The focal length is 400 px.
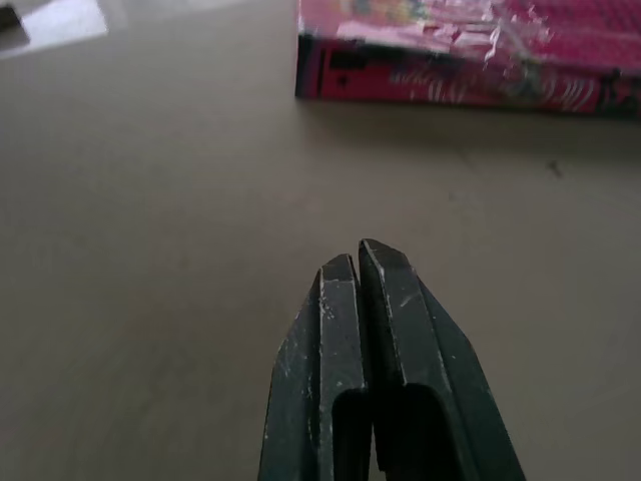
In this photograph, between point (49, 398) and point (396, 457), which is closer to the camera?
point (396, 457)

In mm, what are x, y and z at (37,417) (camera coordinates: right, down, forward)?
(-66, 41, 91)

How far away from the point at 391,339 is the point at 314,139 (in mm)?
109

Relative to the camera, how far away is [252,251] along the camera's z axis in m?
0.12

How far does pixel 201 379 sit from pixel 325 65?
12.7 centimetres

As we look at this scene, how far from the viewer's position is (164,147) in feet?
0.47

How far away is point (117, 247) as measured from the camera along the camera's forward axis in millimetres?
119

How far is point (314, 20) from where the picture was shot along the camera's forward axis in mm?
160

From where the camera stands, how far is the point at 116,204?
0.13m

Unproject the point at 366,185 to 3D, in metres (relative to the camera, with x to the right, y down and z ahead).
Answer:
(0.017, -0.020, 0.145)

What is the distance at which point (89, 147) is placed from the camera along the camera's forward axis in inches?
5.54

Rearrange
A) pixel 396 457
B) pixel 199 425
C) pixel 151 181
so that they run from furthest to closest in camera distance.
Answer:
pixel 151 181
pixel 199 425
pixel 396 457

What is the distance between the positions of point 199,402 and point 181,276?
1.47 inches

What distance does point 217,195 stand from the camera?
134 mm

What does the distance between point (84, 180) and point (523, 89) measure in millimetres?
181

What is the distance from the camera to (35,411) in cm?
9.2

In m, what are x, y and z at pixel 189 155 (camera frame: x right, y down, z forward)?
(-0.047, -0.031, 0.143)

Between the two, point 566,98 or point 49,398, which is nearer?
point 49,398

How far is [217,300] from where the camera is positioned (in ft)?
0.37

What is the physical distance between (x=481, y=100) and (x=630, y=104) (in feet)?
0.24

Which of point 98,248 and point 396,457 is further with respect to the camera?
point 98,248

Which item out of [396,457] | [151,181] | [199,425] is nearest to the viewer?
[396,457]

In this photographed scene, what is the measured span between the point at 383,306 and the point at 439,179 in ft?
0.31
